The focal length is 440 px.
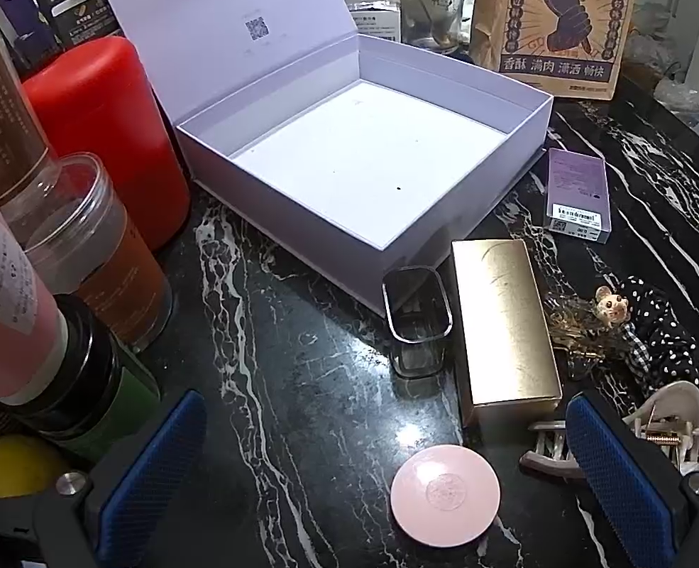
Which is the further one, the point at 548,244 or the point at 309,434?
the point at 548,244

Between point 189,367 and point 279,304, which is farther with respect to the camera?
point 279,304

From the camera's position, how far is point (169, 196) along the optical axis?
0.304m

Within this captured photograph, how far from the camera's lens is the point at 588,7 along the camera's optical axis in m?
0.319

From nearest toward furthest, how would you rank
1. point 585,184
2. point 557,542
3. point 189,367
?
1. point 557,542
2. point 189,367
3. point 585,184

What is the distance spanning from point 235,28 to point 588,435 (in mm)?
389

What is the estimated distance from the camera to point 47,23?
0.245 meters

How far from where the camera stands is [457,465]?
0.605ft

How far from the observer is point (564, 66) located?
372mm

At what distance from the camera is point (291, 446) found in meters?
0.220

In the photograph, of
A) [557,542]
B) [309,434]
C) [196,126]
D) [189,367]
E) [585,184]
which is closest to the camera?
[557,542]

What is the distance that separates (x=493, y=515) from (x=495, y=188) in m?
0.219

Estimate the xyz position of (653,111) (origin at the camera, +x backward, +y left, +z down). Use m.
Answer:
(-0.390, -0.354, -0.201)

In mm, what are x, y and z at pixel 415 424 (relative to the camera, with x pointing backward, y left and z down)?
(-221, -34, 75)

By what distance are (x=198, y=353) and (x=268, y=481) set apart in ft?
0.306

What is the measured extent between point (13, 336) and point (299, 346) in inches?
6.36

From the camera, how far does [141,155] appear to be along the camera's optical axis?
10.39 inches

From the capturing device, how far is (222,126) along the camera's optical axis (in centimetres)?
35.2

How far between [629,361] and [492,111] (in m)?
0.252

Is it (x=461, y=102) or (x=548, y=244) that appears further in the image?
(x=461, y=102)

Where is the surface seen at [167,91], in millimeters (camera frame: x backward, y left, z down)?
(-308, 151, -154)

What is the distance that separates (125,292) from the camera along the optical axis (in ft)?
0.759

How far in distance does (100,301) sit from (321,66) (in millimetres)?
308
